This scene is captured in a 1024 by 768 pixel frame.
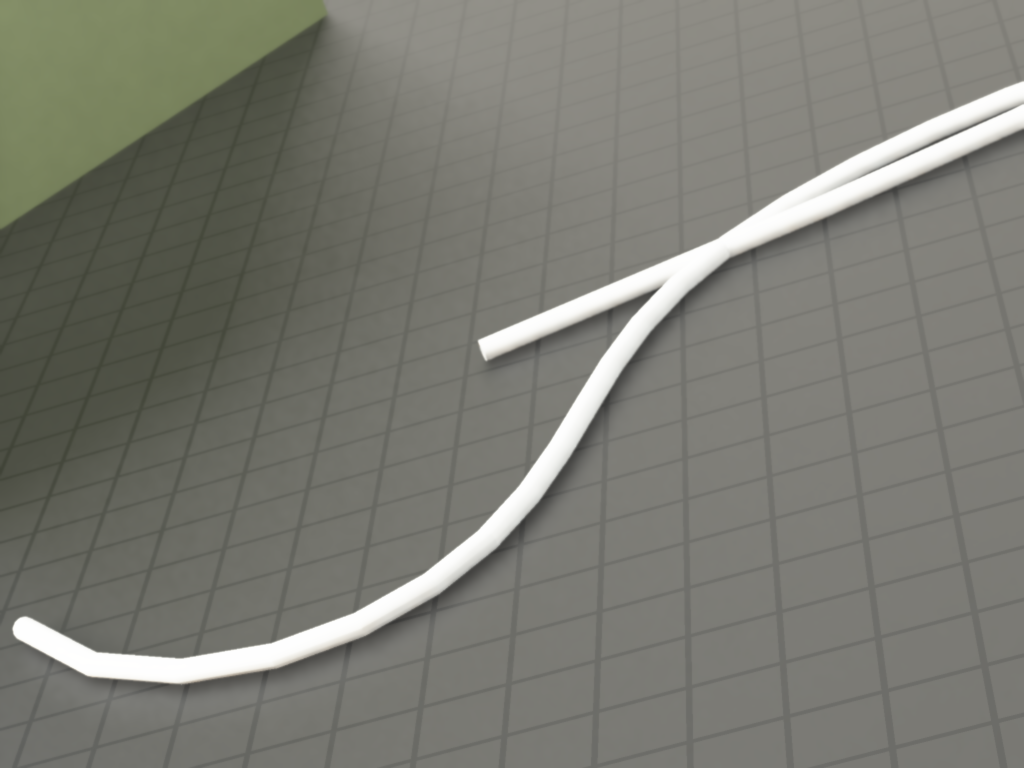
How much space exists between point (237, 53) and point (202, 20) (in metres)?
0.013

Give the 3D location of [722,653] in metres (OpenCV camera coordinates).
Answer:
(0.028, 0.036, 0.392)

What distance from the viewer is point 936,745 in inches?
14.05

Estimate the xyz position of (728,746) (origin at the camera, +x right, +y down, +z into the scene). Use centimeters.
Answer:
(2.8, 4.6, 37.2)

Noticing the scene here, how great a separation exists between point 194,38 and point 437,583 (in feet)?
0.945

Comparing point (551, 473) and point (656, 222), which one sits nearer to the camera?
point (551, 473)

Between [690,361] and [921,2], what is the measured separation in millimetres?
143

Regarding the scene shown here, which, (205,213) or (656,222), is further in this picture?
(205,213)

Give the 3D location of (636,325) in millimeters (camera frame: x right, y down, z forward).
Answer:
(21, -10, 486)

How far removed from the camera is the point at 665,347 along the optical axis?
48.3 cm

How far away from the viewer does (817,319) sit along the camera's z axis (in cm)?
47.3

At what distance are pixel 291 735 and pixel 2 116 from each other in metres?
0.278

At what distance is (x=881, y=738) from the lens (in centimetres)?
36.2

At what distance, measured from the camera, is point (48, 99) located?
66.1 centimetres

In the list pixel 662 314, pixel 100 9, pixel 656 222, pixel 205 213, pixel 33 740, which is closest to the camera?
pixel 33 740

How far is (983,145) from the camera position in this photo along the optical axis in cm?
51.1

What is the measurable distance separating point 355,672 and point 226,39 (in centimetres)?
30.5

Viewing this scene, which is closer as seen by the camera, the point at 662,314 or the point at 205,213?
the point at 662,314

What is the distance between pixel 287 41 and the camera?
27.90 inches

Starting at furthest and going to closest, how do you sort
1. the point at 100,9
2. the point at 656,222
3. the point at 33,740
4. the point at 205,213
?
the point at 100,9, the point at 205,213, the point at 656,222, the point at 33,740

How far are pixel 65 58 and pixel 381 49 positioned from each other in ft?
0.240

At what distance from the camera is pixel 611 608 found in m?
0.413

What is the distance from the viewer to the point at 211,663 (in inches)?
16.99
